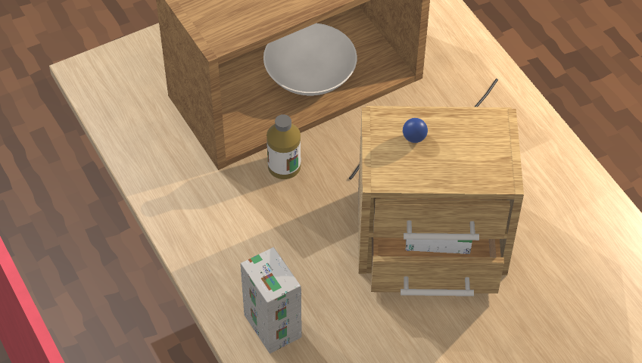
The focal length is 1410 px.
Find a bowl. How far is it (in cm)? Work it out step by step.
Position in the image: (311, 60)
Edges: (272, 78), (353, 44)
Span in the image = √((353 − 272)² + (78 − 44)²) = 88 px
Real span ≈ 17.5 cm
Depth = focal length × real span ÷ span in the image = 1410 × 17.5 ÷ 88 = 280.4 cm
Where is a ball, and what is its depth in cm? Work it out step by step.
Position in the image: (415, 130)
Edges: (403, 130), (427, 130)
Span in the image = 427 − 403 = 24 px
Real span ≈ 4.1 cm
Depth = focal length × real span ÷ span in the image = 1410 × 4.1 ÷ 24 = 240.9 cm
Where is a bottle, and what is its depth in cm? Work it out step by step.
Position in the image: (283, 148)
Edges: (267, 146), (300, 146)
Span in the image = 300 − 267 = 33 px
Real span ≈ 6.0 cm
Depth = focal length × real span ÷ span in the image = 1410 × 6.0 ÷ 33 = 256.4 cm
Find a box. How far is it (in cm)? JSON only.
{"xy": [272, 299], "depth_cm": 231.4}
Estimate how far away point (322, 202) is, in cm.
263.9
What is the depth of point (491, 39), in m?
2.885
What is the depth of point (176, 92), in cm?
272.5
